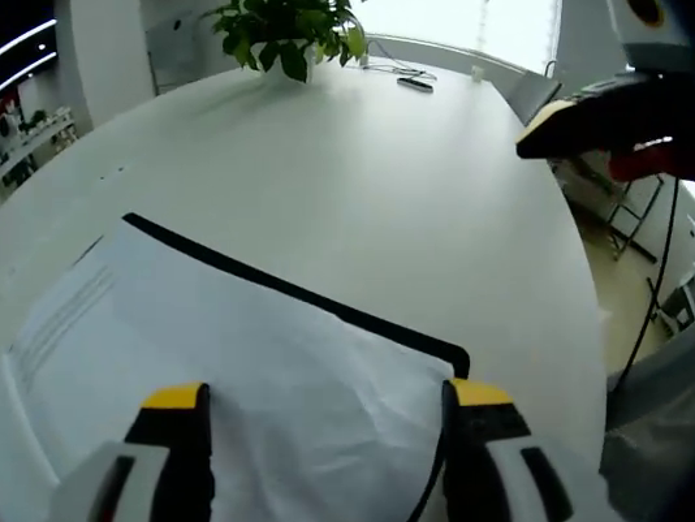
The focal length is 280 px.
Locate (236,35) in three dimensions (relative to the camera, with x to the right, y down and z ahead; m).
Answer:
(-0.245, -0.527, 0.436)

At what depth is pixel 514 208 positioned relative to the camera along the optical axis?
24.8 cm

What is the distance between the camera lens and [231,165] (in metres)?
0.27

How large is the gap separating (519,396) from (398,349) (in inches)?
3.28

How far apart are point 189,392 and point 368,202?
0.20 m

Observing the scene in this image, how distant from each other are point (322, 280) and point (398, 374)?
0.253ft

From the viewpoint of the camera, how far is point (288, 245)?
19.2 cm

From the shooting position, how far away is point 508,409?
7.4cm

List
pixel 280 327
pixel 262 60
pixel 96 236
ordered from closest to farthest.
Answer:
pixel 280 327 → pixel 96 236 → pixel 262 60

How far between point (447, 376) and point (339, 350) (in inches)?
2.24

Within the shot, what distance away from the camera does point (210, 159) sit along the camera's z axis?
28.5 cm

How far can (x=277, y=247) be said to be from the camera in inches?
7.44

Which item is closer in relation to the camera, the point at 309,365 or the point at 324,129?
the point at 309,365

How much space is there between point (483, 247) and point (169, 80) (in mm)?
3522

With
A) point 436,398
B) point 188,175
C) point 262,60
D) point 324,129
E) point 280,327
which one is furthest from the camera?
point 262,60

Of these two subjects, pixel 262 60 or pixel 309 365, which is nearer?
pixel 309 365

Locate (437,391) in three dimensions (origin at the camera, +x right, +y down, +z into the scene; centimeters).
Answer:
(4.4, 6.2, 11.6)

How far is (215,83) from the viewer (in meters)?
0.69

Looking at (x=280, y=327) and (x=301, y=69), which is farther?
(x=301, y=69)

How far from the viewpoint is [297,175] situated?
25.9 centimetres

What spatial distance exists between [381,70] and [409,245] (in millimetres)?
945

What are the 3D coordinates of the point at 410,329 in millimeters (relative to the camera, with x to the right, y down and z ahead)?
(36, 39, 151)

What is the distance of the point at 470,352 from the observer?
14.3 centimetres
